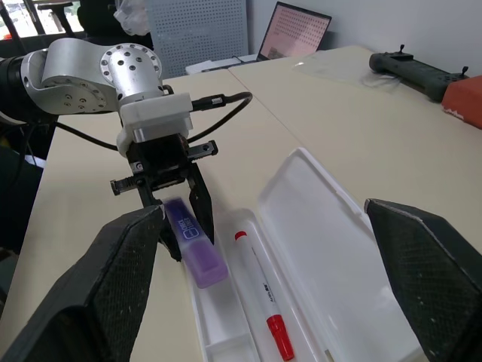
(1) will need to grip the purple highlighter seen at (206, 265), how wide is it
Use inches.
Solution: Width-wise, the purple highlighter seen at (206, 265) comes in at 1 in.
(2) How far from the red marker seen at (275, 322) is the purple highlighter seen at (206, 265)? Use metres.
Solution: The purple highlighter seen at (206, 265) and the red marker seen at (275, 322) sit about 0.08 m from each other.
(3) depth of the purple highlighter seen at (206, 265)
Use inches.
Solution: The purple highlighter seen at (206, 265) has a depth from the camera of 10 in.
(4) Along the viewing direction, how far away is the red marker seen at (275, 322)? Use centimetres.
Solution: From where the picture was taken, the red marker seen at (275, 322) is about 25 cm away.
